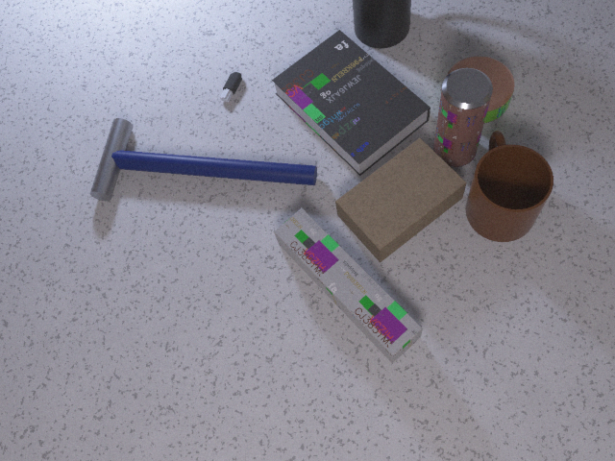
Query: How much distance separates the camera from the spot at (519, 3)?
Result: Around 852 mm.
Query: In the actual world, the can at (461, 115) is how far from the box at (349, 285)?
Result: I'd say 220 mm.
Query: Please report the distance between the lens and the plug at (231, 86).
Result: Approximately 836 mm.
Query: I'd like the distance from the camera to the can at (461, 115).
Result: Somewhere near 657 mm.
Query: the camera and the box at (349, 285) less than 300 mm apart?
Result: Nope.
